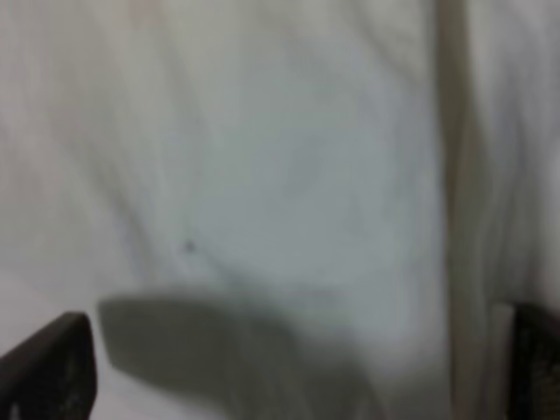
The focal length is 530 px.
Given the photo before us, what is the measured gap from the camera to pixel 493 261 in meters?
0.108

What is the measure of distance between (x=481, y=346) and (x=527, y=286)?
1.6 cm

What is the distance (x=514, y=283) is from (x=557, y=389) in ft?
0.071

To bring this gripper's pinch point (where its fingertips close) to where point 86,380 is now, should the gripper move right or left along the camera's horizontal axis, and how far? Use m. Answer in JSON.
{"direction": "left", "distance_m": 0.046}

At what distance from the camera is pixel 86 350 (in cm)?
11.4

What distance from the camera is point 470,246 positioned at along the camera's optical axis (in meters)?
0.108

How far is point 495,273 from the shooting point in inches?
4.30

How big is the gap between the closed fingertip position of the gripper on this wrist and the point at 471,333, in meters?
0.037

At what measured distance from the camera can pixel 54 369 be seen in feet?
0.327

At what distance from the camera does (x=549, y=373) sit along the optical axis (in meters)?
0.101

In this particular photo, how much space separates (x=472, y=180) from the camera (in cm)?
10.5

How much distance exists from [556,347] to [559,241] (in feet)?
0.068

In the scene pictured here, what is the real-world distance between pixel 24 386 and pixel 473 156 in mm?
91

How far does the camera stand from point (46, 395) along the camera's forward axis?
9.7cm

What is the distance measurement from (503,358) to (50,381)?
0.093 meters

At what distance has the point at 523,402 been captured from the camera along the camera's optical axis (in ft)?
0.363

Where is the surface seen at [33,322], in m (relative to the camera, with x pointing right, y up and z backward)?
(-0.063, -0.028, -0.136)

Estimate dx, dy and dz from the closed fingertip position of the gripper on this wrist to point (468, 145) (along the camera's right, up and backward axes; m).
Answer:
(0.032, 0.044, 0.016)

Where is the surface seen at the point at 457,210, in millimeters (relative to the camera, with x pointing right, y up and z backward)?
(36, 1, -107)

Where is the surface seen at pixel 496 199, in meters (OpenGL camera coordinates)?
(0.043, 0.003, -0.104)
